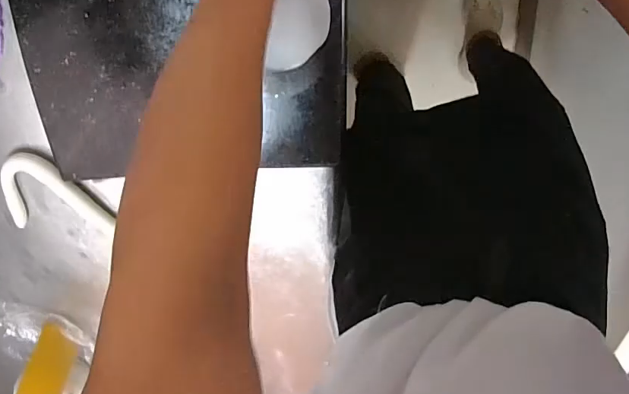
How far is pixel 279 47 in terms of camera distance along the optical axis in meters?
0.397

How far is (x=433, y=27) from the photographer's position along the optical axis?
3.975 ft

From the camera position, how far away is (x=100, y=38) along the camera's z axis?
0.375 m

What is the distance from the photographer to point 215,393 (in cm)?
16.9

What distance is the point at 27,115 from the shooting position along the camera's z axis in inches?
17.20

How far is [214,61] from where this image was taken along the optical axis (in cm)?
25.2

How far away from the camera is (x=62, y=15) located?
35.9 cm

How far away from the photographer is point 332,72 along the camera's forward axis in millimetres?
415

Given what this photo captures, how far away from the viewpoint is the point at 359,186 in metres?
0.670
